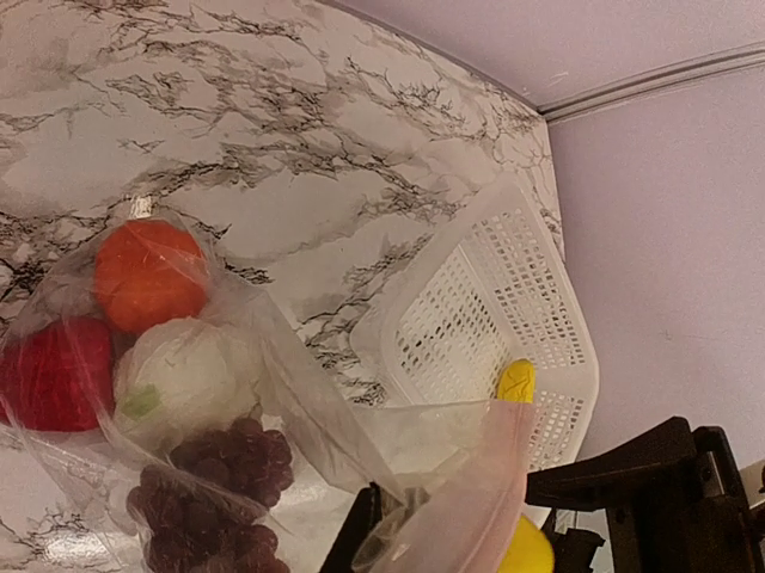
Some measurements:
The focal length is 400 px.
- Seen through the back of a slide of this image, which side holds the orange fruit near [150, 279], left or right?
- right
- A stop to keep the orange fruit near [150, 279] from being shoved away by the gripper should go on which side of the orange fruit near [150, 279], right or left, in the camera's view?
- left
